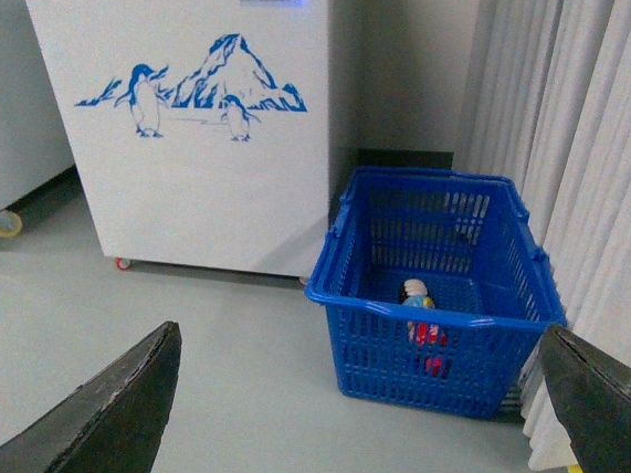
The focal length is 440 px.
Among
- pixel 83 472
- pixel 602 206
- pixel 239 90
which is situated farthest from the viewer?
pixel 239 90

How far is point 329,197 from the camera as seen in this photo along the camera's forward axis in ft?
2.702

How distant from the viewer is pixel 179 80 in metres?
0.744

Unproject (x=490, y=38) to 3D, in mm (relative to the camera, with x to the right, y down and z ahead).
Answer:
(401, -456, 1003)

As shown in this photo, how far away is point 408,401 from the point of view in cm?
71.1

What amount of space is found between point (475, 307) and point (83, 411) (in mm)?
895

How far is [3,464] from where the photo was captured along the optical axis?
62 millimetres

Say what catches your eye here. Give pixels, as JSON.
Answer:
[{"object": "blue basket", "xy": [497, 322]}, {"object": "drink", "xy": [416, 301]}]

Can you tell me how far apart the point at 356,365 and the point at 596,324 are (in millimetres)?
341

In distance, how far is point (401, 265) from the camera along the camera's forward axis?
3.237ft

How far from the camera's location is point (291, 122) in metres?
0.745

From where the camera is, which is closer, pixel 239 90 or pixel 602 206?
pixel 602 206

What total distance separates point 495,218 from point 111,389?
0.861 metres

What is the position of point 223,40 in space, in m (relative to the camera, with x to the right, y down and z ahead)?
(-0.145, -0.311, 0.699)

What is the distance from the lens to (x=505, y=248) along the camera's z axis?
76.4 centimetres

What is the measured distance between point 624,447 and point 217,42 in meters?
0.746

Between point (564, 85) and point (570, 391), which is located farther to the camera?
point (564, 85)

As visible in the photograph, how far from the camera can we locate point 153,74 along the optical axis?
74.7 centimetres
